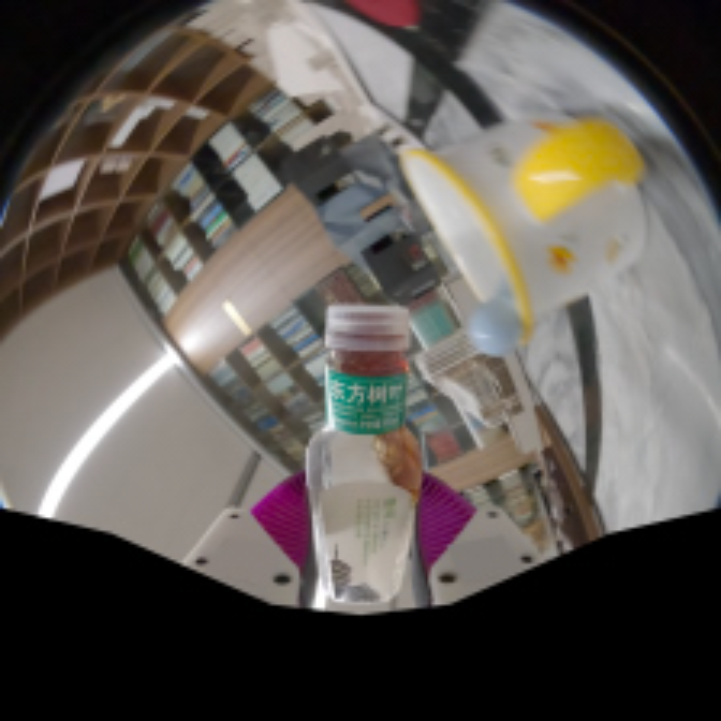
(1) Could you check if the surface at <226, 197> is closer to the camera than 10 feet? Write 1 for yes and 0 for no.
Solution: 1
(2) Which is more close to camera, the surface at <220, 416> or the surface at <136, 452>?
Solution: The surface at <136, 452>.
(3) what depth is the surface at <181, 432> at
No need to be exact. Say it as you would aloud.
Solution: Eight feet.
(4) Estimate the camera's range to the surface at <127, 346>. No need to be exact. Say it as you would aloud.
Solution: Seven feet.
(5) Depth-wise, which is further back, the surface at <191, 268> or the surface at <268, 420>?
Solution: The surface at <268, 420>.
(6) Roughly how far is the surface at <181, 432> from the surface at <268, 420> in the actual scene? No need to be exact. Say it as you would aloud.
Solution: Three feet.
